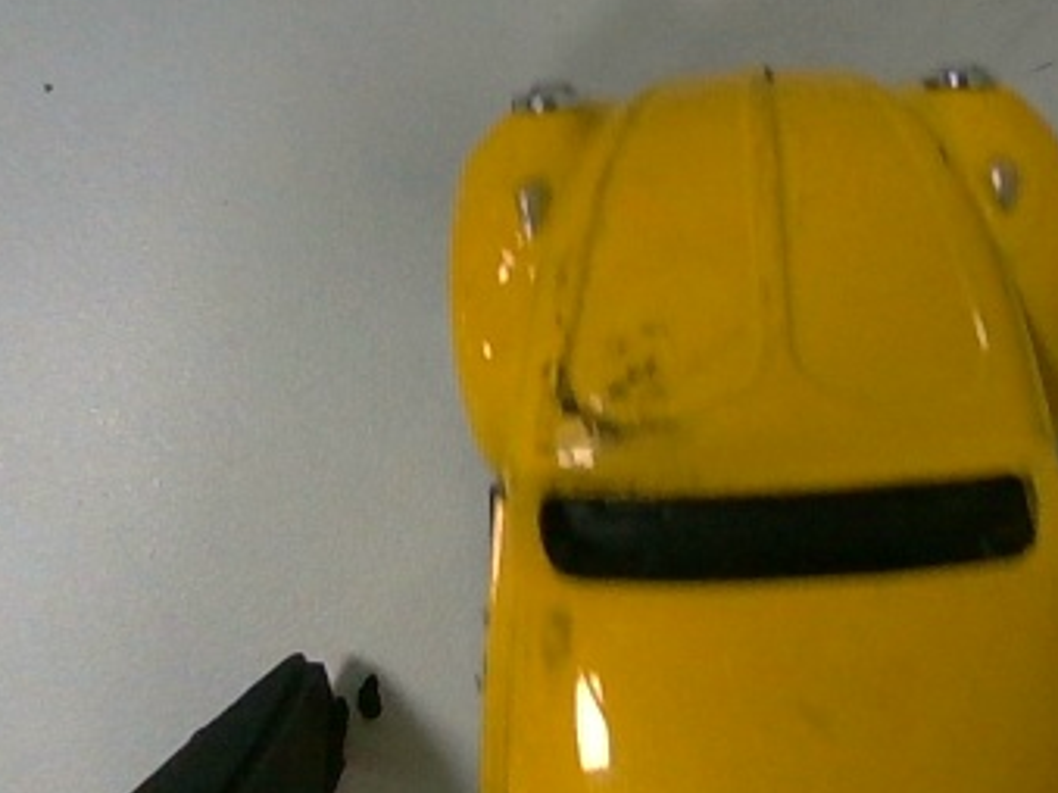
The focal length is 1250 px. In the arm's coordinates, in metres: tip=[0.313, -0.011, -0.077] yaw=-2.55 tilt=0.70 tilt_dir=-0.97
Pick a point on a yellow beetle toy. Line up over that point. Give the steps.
Yellow beetle toy: pixel (788, 597)
Spot straight below the gripper: (775, 668)
Offset right in the picture ≈ -0.001 m
Offset up in the picture ≈ 0.006 m
Picture right, in the arm's axes = (cos(yaw), sin(yaw)) = (cos(-2.55), sin(-2.55)) = (-0.830, -0.558)
Picture up, in the arm's axes = (-sin(yaw), cos(yaw)) = (0.558, -0.830)
Move = offset right * picture right + offset up * picture up = -0.001 * (-0.830, -0.558) + 0.006 * (0.558, -0.830) = (0.004, -0.004) m
Target = tip + move = (0.313, -0.011) + (0.004, -0.004) = (0.317, -0.015) m
Length of the move = sqrt(0.004^2 + (-0.004)^2) = 0.006 m
Lined up before moving (within 0.02 m)? 0.006 < 0.02, so yes
